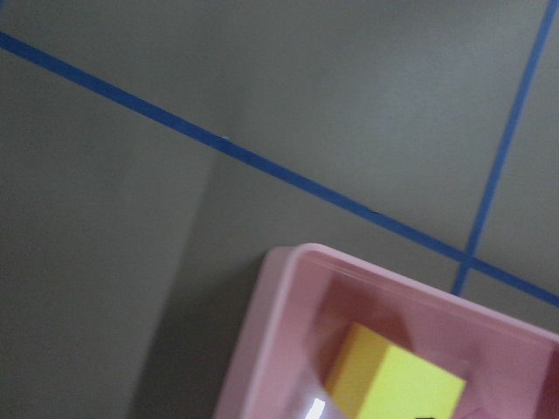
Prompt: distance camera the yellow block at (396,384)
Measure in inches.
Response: About 10.6 inches.

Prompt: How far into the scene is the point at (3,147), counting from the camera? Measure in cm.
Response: Estimated at 27.6 centimeters.

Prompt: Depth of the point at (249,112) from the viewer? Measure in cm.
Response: 31.1 centimeters or so.

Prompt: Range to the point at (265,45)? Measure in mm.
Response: Maybe 314 millimeters.

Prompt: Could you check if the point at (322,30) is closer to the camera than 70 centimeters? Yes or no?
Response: Yes

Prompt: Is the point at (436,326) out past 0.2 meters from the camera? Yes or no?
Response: Yes

